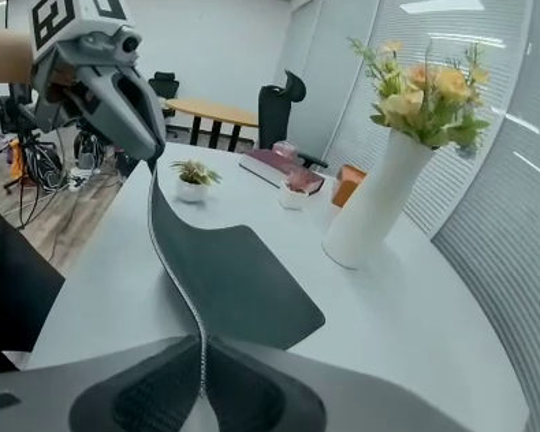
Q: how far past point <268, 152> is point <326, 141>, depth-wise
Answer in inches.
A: 44.4 inches
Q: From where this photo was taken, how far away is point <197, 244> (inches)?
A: 11.6 inches
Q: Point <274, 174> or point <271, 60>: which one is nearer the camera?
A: Point <274, 174>
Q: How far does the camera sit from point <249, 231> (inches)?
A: 14.6 inches
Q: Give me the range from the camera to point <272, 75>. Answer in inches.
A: 123.6 inches
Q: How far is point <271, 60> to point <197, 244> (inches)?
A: 146.5 inches
